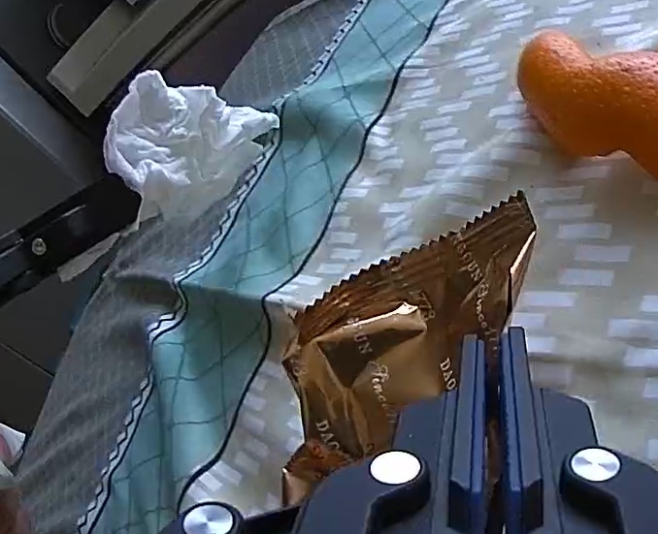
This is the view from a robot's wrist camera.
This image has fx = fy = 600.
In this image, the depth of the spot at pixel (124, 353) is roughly 31.0 cm.
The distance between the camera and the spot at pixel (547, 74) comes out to 15.8 cm.
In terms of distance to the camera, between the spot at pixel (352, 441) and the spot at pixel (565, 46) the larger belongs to the spot at pixel (565, 46).
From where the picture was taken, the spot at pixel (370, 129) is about 25.0 cm away.
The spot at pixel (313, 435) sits 14.5 cm from the camera.
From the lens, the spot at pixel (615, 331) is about 12.0 cm away.
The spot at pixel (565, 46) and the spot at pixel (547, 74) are 1.4 cm apart.
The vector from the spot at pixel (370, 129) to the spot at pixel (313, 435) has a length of 14.7 cm.
